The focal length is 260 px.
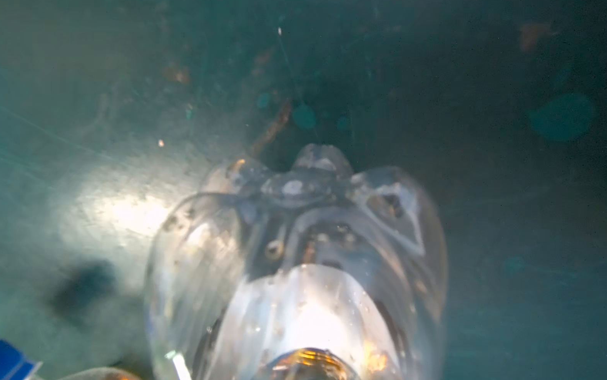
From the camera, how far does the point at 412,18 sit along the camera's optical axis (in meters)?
0.08

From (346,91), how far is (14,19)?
11.2cm

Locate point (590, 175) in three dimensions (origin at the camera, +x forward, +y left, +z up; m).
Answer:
(0.095, -0.100, 0.005)

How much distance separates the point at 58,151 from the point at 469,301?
17.0 cm

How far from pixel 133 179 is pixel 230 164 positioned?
0.04m

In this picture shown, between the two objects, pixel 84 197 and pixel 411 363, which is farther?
pixel 411 363

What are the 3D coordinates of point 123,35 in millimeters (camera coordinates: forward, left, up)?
(79, 59, 47)

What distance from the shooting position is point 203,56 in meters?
0.08

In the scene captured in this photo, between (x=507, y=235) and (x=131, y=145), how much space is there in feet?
0.47

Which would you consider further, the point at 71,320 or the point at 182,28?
the point at 71,320

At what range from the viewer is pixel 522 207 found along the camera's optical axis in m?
0.10

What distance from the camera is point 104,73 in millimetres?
83

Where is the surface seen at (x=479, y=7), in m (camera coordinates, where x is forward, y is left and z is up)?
(0.077, -0.053, 0.052)

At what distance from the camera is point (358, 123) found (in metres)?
0.09

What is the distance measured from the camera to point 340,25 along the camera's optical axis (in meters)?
0.08

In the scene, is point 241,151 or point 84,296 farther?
point 84,296

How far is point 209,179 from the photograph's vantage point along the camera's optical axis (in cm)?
9.6

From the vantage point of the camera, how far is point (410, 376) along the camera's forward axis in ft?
0.39

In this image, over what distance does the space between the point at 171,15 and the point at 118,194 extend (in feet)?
0.21

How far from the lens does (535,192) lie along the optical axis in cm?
9.7

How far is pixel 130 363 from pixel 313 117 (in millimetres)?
138
